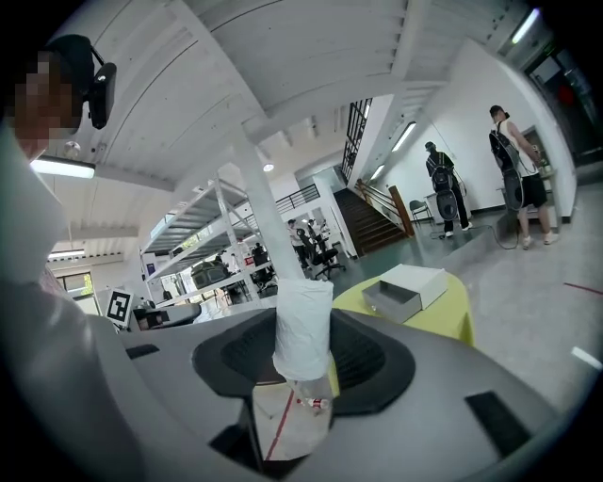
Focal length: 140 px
Along the optical axis, what's the offset from the spot at pixel [350, 282] to the spot at pixel [416, 142]? Tell me briefly. 0.63 m farther.
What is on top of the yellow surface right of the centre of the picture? It is an open box with a grey inside and a white part next to it.
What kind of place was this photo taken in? A large indoor workspace with stairs
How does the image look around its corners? The corners are dark, with the view curved as if through a fisheye lens.
Need depth of the spot at pixel [252, 136] from the camera. Tell me briefly. Roughly 1.62 m.
